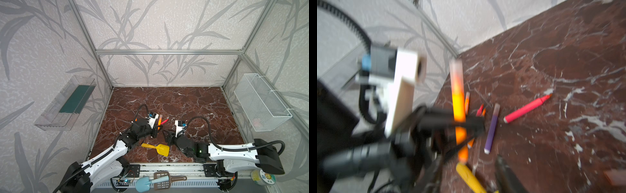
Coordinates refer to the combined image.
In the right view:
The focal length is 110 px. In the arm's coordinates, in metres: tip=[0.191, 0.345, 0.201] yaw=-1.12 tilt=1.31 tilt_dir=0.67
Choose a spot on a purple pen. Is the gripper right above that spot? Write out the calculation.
Purple pen: pixel (491, 130)
Where the gripper would land: (532, 184)
Error right in the picture ≈ -0.056 m
Error up in the picture ≈ 0.115 m
Picture right, in the arm's axes = (cos(yaw), sin(yaw)) = (cos(-1.12), sin(-1.12)) = (0.436, -0.900)
Picture up, in the arm's axes = (-sin(yaw), cos(yaw)) = (0.900, 0.436)
Move = error right × picture right + error up × picture up = -0.056 × (0.436, -0.900) + 0.115 × (0.900, 0.436) = (0.079, 0.101) m
New position = tip + move = (0.191, 0.345) + (0.079, 0.101) = (0.270, 0.446) m
Length of the move = √(0.079² + 0.101²) = 0.128 m
Lined up (within 0.02 m)? 0.128 ≥ 0.02, so no
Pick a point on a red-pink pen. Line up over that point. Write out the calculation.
Red-pink pen: pixel (525, 108)
Where the gripper would land: (532, 184)
Error right in the picture ≈ 0.044 m (measured parallel to the ground, though from here the point appears left of the landing spot)
Error up in the picture ≈ 0.137 m
Picture right, in the arm's axes = (cos(yaw), sin(yaw)) = (cos(-1.12), sin(-1.12)) = (0.436, -0.900)
Picture up, in the arm's axes = (-sin(yaw), cos(yaw)) = (0.900, 0.436)
Move = error right × picture right + error up × picture up = 0.044 × (0.436, -0.900) + 0.137 × (0.900, 0.436) = (0.142, 0.020) m
New position = tip + move = (0.191, 0.345) + (0.142, 0.020) = (0.333, 0.365) m
Length of the move = √(0.142² + 0.020²) = 0.143 m
Lined up before moving (within 0.02 m)? 0.143 ≥ 0.02, so no
